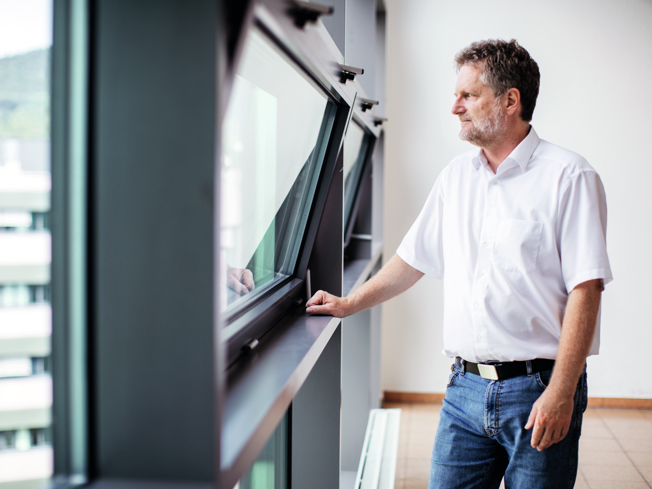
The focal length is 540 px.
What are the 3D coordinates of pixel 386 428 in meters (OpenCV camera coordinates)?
(0.39, 1.17, 3.41)

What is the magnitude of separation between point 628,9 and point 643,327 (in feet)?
7.87

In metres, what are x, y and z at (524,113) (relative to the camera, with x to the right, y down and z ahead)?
(0.64, -0.42, 1.72)

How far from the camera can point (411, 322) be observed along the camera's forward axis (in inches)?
171

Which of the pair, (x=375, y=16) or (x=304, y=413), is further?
(x=375, y=16)

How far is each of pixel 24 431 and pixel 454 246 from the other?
4.42ft

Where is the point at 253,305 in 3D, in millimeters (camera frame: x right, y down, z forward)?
(-199, 169, 1475)

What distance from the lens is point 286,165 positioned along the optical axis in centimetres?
170

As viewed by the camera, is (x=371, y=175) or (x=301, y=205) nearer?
(x=301, y=205)

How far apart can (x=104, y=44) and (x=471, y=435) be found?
4.87ft

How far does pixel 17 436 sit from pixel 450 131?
3.95 meters

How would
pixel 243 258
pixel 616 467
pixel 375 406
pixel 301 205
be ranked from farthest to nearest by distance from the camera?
pixel 375 406
pixel 616 467
pixel 301 205
pixel 243 258

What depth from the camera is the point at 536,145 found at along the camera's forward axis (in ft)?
5.48

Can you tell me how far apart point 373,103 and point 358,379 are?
1703mm

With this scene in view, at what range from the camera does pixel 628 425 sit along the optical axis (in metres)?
3.90

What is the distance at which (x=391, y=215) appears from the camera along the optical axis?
4.32 metres

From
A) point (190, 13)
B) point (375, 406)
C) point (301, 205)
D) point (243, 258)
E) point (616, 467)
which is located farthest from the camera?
point (375, 406)

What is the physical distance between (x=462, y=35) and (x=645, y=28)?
1325 millimetres

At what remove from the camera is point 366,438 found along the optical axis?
10.6 ft

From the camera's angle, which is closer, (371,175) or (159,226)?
(159,226)

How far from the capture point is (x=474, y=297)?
1.65 metres

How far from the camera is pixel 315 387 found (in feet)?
6.57

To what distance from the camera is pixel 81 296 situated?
704 millimetres
